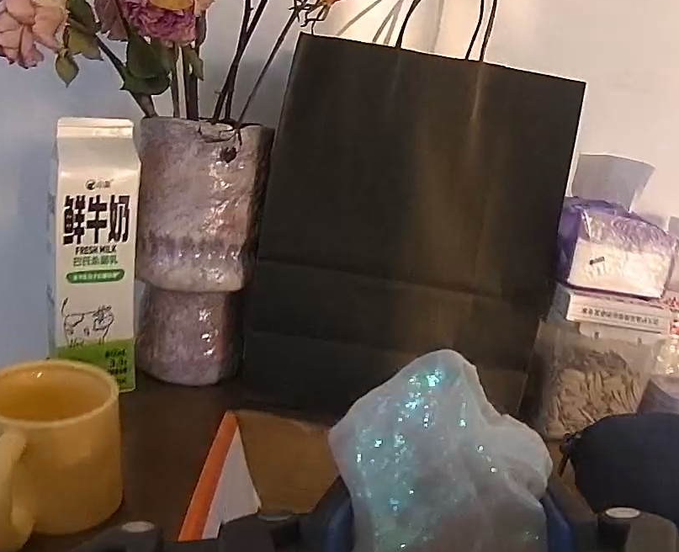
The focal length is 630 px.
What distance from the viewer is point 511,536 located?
117 millimetres

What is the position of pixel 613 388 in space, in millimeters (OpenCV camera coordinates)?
(252, 103, 536)

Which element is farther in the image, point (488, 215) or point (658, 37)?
point (658, 37)

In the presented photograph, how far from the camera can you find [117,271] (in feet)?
1.681

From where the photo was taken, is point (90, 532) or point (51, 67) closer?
point (90, 532)

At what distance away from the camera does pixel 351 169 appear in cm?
53.1

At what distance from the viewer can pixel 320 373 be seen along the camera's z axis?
1.840ft

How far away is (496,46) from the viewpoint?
598mm

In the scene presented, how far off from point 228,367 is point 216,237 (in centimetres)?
13.0

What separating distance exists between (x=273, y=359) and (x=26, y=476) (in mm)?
281

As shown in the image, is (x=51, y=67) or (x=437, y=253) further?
(x=51, y=67)

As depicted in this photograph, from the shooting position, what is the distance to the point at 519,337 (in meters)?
0.537

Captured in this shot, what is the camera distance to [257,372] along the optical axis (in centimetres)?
56.7

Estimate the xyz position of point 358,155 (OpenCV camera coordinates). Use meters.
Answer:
(0.015, -0.102, 0.529)

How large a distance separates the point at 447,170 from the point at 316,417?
0.245 m

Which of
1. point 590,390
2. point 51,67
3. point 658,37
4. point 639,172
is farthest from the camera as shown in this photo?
point 51,67

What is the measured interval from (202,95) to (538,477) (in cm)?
53.1

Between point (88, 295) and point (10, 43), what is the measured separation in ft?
0.709

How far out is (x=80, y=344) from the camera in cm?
50.7

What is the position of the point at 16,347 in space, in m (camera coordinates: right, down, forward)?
(-0.403, 0.077, 0.702)

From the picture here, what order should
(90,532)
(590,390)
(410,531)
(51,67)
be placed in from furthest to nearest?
(51,67), (590,390), (90,532), (410,531)

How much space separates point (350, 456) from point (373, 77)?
443mm

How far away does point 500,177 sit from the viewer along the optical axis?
51.8 cm
